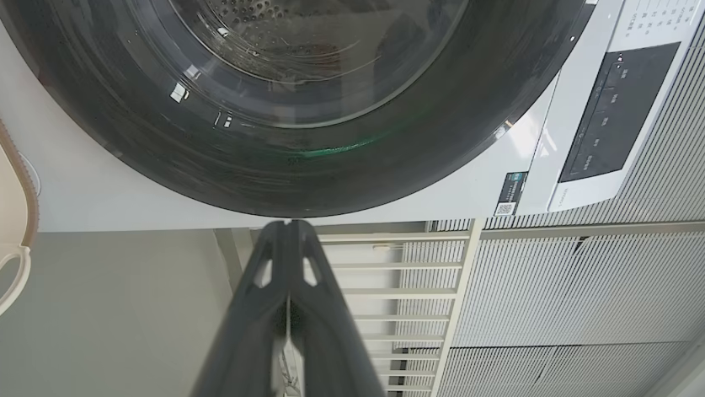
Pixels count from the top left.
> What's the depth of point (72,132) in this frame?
42.1 centimeters.
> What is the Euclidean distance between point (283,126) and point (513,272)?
186.0 centimeters.
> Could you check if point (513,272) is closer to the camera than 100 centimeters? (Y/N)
N.
